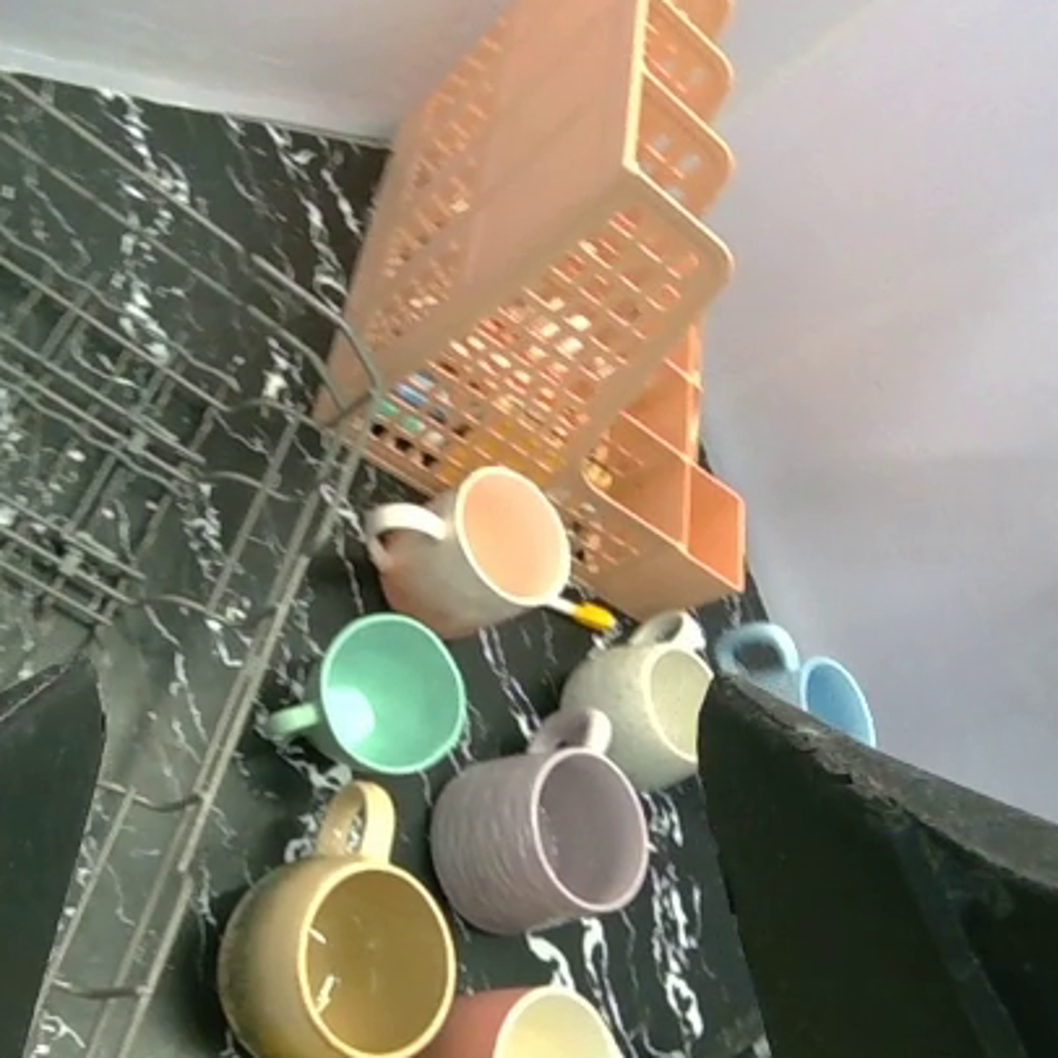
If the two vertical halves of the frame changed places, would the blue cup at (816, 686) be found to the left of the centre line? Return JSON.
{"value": "yes"}
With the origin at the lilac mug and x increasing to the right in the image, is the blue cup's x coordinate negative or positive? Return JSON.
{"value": "positive"}
